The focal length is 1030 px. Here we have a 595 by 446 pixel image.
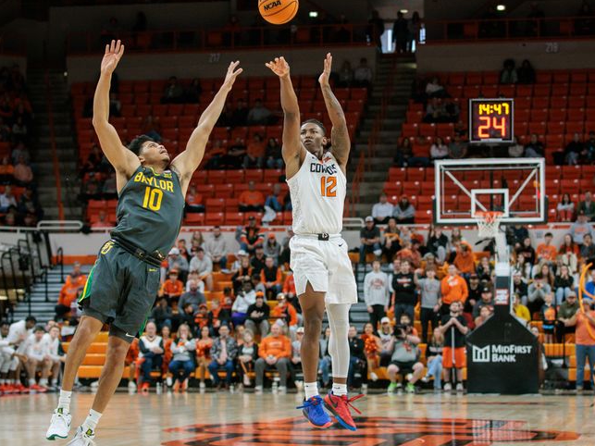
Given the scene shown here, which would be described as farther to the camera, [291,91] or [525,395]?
[525,395]

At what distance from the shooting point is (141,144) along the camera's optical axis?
7631mm

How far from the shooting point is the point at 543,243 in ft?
72.1

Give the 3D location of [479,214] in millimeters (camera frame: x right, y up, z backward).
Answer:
(3301, 159, -18608)

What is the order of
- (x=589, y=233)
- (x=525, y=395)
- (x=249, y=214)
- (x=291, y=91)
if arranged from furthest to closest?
(x=249, y=214) > (x=589, y=233) > (x=525, y=395) > (x=291, y=91)

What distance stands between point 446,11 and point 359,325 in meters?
14.1

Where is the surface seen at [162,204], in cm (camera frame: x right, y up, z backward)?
(-96, 13, -733)

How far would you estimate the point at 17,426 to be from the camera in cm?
1110

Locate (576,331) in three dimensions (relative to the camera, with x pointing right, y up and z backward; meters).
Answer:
(5.00, -1.95, -18.43)

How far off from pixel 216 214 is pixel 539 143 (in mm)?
8196

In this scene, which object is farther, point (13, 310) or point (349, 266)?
point (13, 310)

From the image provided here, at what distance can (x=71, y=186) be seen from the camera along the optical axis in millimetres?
28538

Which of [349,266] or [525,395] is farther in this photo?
[525,395]

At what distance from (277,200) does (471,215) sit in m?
7.35

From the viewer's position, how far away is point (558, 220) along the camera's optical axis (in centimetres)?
2311

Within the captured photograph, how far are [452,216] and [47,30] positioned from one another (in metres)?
19.6

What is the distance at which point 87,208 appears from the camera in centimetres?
2693

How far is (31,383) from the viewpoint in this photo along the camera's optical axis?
64.4ft

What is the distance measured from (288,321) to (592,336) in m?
5.82

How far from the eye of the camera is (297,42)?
3116cm

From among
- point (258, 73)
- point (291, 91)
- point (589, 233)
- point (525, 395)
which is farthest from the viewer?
point (258, 73)

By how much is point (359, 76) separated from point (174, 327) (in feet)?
39.5

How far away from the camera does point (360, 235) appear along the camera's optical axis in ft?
75.5
